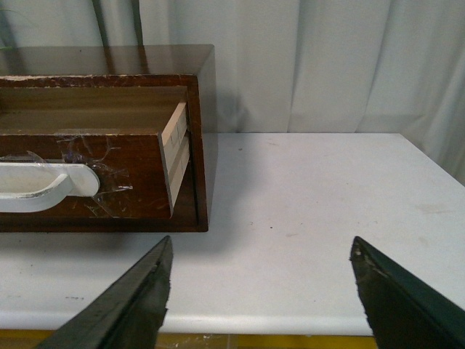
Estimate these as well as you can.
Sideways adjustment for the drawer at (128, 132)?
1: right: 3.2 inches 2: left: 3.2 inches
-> 2
